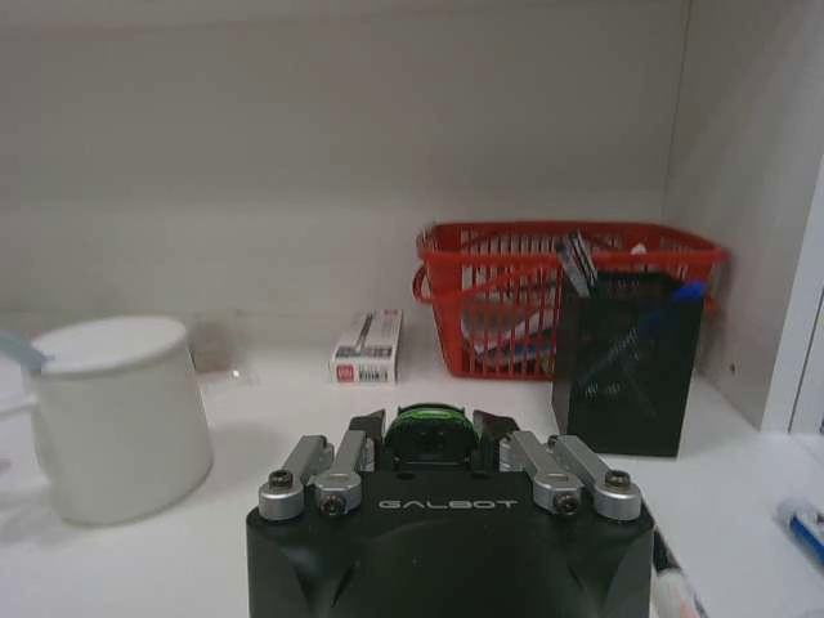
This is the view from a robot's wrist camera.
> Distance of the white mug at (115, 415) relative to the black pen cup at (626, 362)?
29.3 cm
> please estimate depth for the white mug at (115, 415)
26.2 cm
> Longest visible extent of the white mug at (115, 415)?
12.3 cm
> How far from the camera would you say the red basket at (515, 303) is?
40.2 cm
